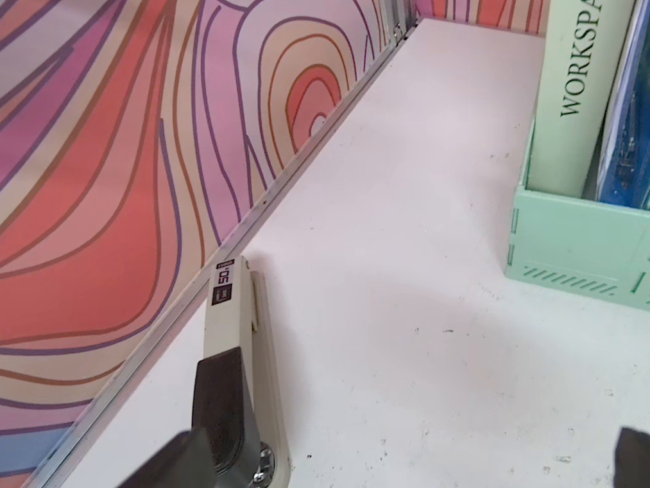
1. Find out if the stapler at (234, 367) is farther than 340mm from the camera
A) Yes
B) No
B)
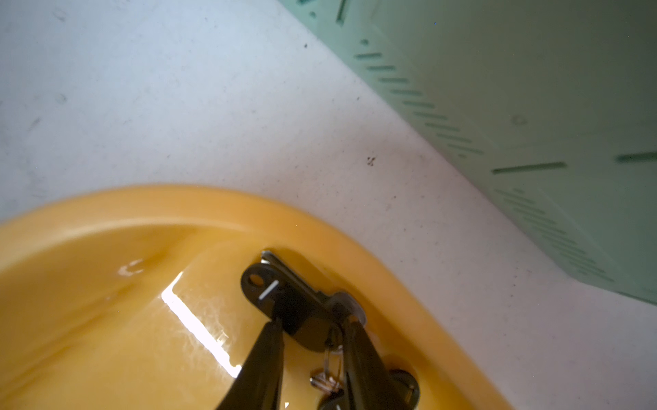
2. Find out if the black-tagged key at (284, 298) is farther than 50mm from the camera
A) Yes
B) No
A)
